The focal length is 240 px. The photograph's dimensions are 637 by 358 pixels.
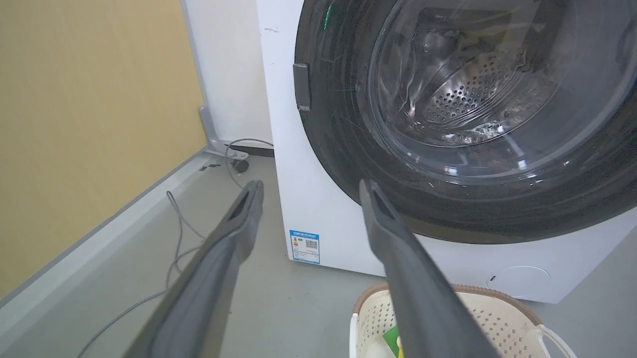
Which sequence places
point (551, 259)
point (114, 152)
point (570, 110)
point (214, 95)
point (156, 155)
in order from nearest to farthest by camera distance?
1. point (570, 110)
2. point (551, 259)
3. point (114, 152)
4. point (156, 155)
5. point (214, 95)

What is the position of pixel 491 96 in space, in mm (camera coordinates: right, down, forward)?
(264, -117, 359)

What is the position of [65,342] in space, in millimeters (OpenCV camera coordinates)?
(-556, 374, 494)

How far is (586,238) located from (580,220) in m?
0.127

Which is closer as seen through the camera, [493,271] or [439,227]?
[439,227]

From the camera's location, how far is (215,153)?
3.530 feet

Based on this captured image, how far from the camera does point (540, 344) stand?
0.345 meters

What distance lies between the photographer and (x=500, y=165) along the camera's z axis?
377 millimetres

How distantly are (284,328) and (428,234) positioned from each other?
1.188 feet

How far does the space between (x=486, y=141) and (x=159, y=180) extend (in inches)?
38.41

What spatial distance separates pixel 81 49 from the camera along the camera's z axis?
571mm

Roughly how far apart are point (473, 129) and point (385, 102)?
0.491 feet

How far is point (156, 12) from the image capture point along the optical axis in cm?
74.8

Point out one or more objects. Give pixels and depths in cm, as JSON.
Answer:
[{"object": "machine", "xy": [298, 209], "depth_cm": 51.2}, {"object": "yellow wall", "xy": [89, 125], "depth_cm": 62.0}, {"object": "door", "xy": [472, 209], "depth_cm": 37.5}]

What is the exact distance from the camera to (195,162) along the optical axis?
104.9 centimetres

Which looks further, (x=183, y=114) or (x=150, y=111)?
(x=183, y=114)

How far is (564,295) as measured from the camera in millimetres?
477

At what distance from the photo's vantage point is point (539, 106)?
350 millimetres
